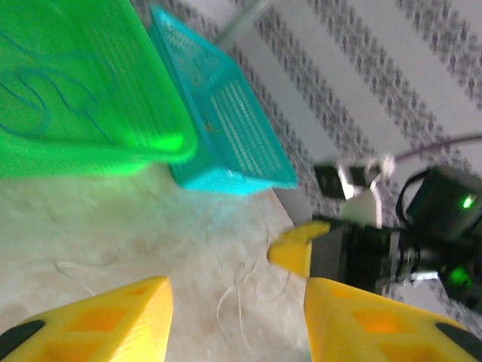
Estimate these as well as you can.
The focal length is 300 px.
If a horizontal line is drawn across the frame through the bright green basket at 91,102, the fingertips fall below it.
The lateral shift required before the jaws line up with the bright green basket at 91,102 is 20.5 centimeters left.
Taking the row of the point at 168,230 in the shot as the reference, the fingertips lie below it.
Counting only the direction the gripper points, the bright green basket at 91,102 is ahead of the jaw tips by 34.9 centimeters.
